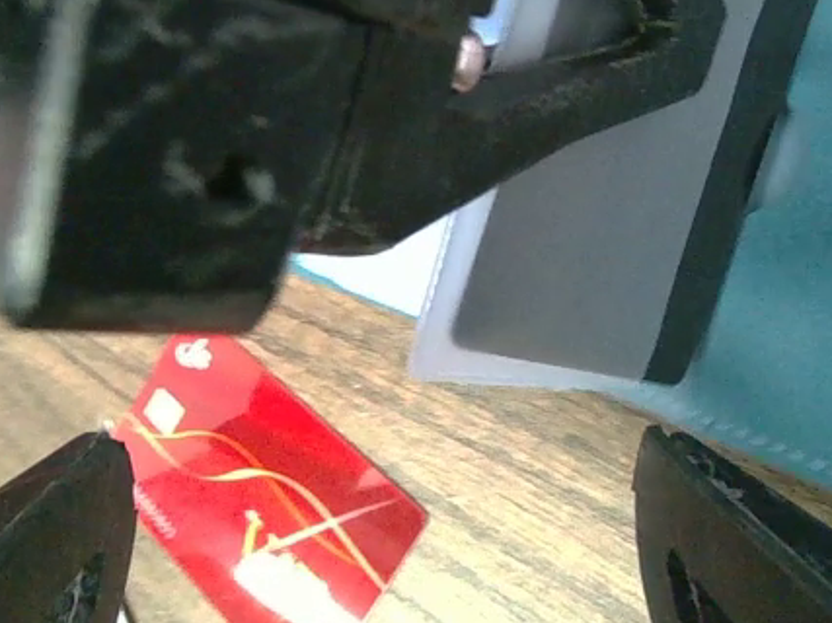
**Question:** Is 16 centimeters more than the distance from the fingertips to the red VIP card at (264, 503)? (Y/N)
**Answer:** Y

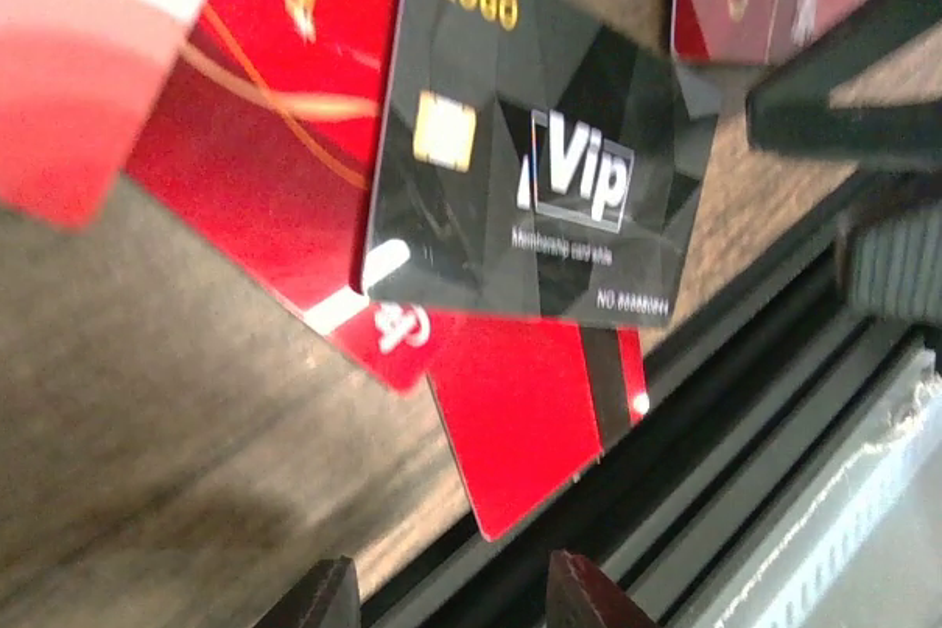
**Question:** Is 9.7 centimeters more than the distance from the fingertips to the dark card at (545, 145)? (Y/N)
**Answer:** Y

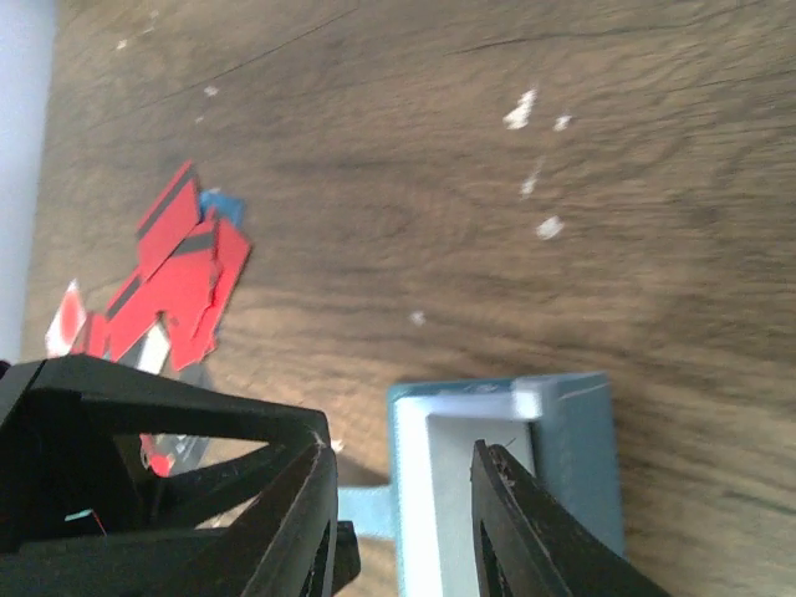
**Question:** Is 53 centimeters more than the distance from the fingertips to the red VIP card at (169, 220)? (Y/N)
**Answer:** Y

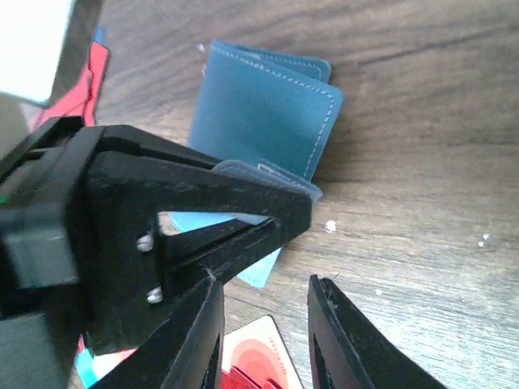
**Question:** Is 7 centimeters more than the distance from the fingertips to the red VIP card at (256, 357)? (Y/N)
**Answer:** N

